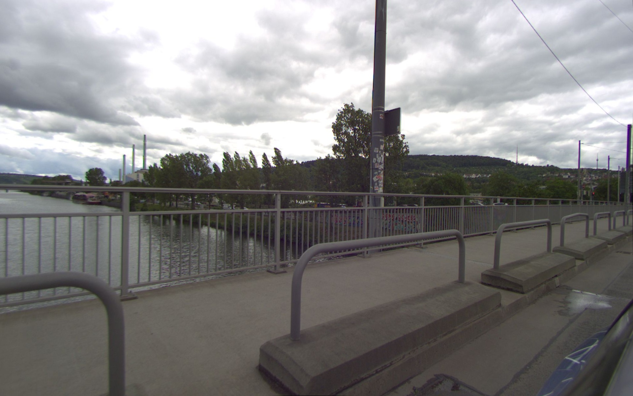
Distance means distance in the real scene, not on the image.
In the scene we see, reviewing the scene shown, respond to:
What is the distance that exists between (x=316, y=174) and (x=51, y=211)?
2738 inches

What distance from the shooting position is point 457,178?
5216cm

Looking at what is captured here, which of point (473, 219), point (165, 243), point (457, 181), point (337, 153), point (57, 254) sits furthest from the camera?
point (337, 153)

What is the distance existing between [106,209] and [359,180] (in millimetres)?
57696

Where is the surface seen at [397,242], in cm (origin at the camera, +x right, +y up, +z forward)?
(198, -109, 762)

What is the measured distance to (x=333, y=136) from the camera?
69.8m

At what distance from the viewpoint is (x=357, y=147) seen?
66.6 metres

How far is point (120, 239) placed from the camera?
149 inches

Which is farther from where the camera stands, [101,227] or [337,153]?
[337,153]

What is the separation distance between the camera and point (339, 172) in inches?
2803

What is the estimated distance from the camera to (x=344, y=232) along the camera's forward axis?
6.40 m

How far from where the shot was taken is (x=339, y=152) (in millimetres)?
69148

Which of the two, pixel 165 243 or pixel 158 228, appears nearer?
pixel 158 228

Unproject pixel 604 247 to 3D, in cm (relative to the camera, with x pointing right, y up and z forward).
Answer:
(780, -135, 875)

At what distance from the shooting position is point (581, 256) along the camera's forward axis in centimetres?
750

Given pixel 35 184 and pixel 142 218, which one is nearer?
pixel 35 184

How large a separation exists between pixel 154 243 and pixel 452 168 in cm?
5627

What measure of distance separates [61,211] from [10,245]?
20.7 inches

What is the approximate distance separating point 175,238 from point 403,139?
63.6 m

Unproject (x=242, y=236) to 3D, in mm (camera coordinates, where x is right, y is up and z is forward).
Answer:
(-1071, -627, 5057)

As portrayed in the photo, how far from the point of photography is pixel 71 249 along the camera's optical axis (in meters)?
3.65

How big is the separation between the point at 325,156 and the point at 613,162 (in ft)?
215

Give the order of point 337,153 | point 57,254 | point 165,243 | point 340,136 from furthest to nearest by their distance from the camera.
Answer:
point 337,153
point 340,136
point 165,243
point 57,254
